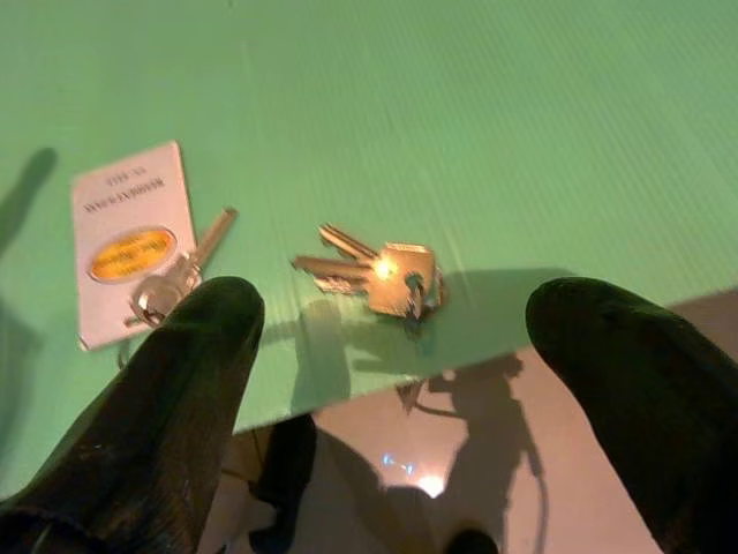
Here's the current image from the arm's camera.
1. The point at [396, 451] further away than the yellow oval label?
Yep.
2. I need the actual distance from the point at [50, 216] to the point at [399, 90], not the on-screen one. (in centimetres) No need to be exact. Tell me briefly.
Somewhere around 17 cm.
